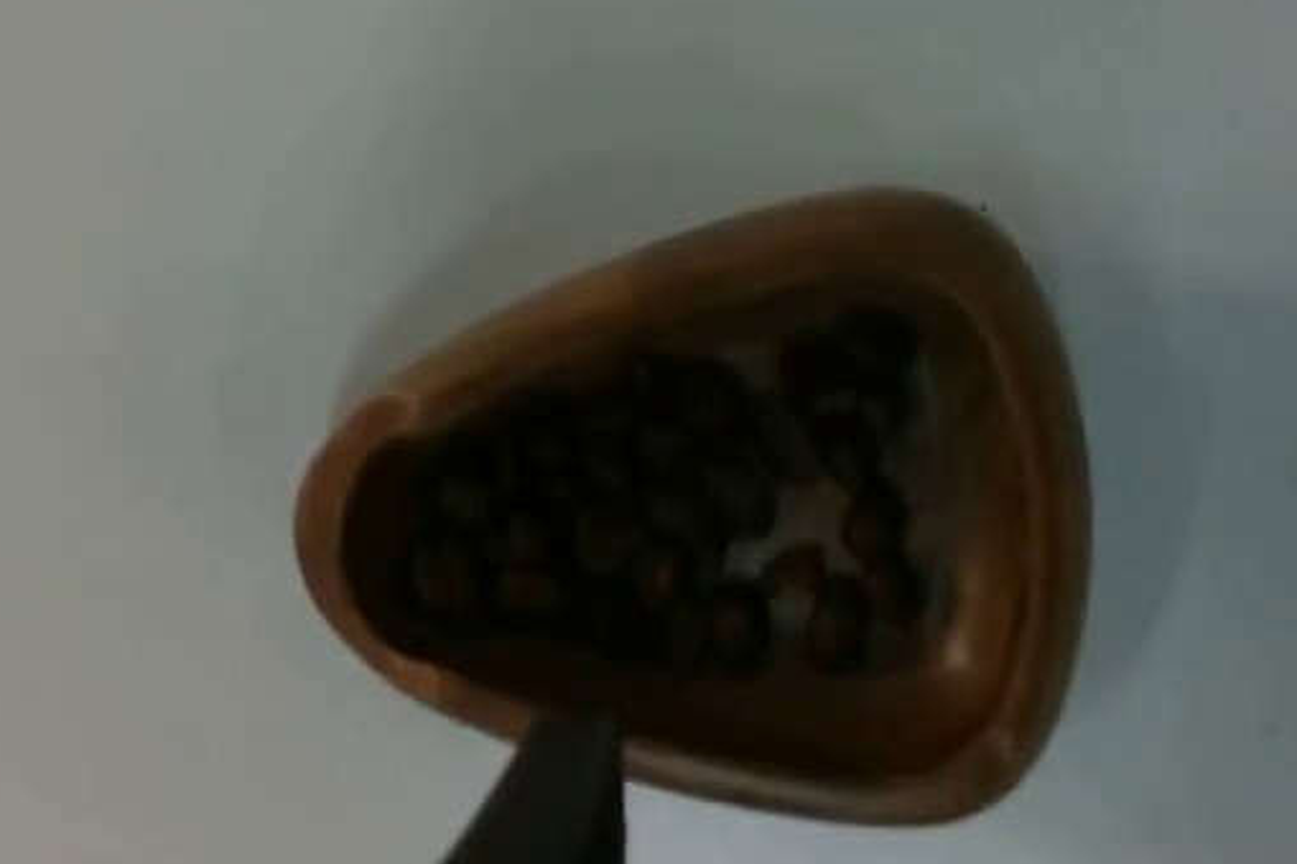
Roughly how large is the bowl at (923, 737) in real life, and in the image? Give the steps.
Physical size ≈ 9.1 cm
Opposite edges: (296, 505), (1086, 505)
Size in pixels = 1086 - 296 = 790 px
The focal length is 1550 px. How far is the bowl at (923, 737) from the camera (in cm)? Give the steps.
Depth = focal length * physical size / size in pixels = 1550 * 9.1 / 790 = 17.9 cm
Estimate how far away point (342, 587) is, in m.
0.182
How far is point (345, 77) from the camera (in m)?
0.196
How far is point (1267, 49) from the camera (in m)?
0.192
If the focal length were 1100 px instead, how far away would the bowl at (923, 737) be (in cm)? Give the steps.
Depth = focal length * physical size / size in pixels = 1100 * 9.1 / 790 = 12.7 cm
